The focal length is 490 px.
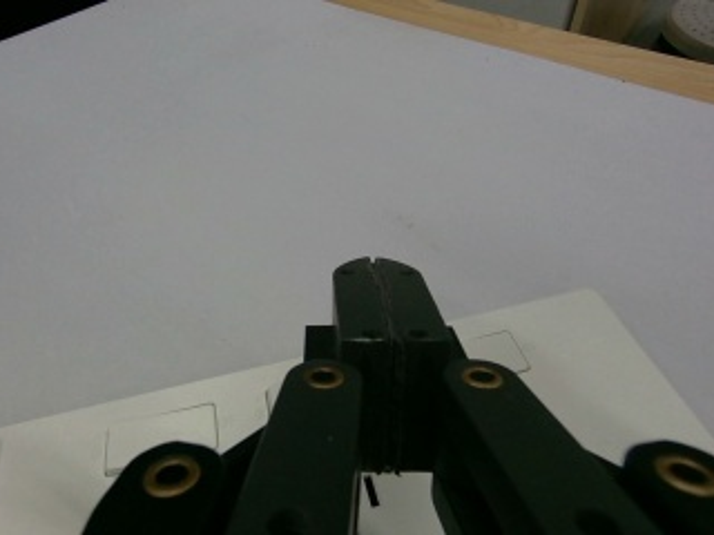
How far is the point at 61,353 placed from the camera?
6.77 inches

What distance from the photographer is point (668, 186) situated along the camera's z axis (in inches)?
8.91

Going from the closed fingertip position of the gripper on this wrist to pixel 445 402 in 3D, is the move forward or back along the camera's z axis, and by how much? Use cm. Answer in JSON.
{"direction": "back", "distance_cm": 4.0}

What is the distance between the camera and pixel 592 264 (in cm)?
19.6

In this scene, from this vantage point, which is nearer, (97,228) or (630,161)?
(97,228)

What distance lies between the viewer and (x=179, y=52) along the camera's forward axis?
34.0 cm

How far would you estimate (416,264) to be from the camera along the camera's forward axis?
198mm

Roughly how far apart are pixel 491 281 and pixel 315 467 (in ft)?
0.487

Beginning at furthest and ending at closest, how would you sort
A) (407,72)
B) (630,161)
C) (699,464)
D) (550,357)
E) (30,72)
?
(30,72), (407,72), (630,161), (550,357), (699,464)

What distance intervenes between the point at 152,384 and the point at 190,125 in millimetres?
167

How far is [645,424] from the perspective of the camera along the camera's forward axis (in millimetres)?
127

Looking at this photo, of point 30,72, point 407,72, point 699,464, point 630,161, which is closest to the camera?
point 699,464

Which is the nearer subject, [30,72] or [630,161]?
[630,161]

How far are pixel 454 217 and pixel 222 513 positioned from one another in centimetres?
17.8

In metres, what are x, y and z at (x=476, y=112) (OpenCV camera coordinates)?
(0.066, -0.086, 0.273)

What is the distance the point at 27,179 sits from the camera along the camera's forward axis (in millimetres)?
244

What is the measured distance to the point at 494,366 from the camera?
0.075 meters

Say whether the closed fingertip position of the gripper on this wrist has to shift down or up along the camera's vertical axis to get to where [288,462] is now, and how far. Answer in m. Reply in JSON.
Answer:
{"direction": "down", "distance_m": 0.016}

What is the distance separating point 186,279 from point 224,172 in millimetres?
71

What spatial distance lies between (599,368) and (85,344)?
0.172m

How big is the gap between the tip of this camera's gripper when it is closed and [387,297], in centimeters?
2.1

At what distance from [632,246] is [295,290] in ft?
0.450

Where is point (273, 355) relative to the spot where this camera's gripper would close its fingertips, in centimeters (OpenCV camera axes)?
(-3.2, 2.5, 5.7)

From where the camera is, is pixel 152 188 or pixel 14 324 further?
pixel 152 188

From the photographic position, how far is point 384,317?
0.281ft

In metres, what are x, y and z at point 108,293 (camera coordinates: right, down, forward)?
(-0.101, 0.010, 0.191)

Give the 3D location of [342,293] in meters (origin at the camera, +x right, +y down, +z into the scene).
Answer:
(-0.003, 0.005, 0.094)
